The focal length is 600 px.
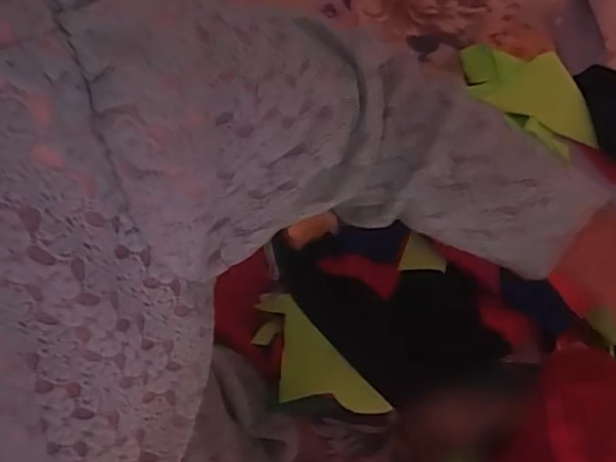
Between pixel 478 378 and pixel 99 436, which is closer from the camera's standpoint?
pixel 99 436

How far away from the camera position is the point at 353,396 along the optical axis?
1.786 feet

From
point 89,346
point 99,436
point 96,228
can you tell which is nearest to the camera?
point 96,228

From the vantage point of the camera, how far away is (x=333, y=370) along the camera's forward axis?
546 mm

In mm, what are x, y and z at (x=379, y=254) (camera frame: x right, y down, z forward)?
(70, 23, 585)

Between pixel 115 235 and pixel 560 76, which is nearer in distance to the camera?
pixel 115 235

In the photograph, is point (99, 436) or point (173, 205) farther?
point (99, 436)

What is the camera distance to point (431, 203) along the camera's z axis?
318mm

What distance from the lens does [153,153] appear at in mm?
197

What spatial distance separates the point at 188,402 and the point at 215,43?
0.18m

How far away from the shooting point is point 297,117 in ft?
0.90

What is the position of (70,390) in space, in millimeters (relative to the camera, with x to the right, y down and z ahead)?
(-98, 66, 249)

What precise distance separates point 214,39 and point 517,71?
502 millimetres

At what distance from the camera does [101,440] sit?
0.27 metres

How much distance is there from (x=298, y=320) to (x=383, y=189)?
25.1 centimetres

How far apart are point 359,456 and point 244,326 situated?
0.17 meters

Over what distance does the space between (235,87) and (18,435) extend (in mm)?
156

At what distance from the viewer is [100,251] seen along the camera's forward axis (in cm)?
21.7

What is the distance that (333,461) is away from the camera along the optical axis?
0.57 m

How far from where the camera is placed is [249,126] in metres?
0.25

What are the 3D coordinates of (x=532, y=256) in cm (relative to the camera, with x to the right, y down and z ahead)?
(11.3, 1.3, 29.9)

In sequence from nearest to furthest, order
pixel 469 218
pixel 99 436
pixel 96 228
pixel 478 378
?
pixel 96 228 → pixel 99 436 → pixel 469 218 → pixel 478 378

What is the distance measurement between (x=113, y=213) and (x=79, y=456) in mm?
121
